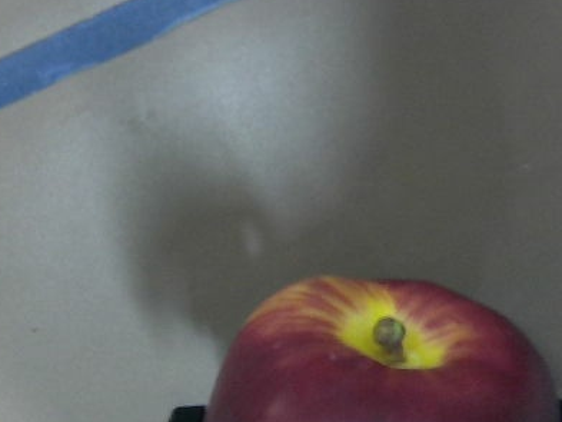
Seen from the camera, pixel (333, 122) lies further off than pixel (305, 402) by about 0.032 meters.
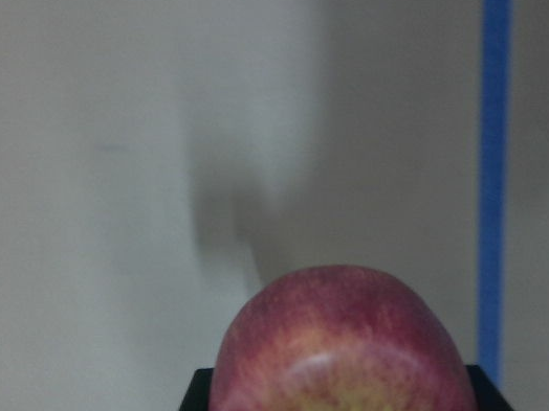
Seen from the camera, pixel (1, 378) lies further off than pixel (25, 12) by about 0.041 meters.
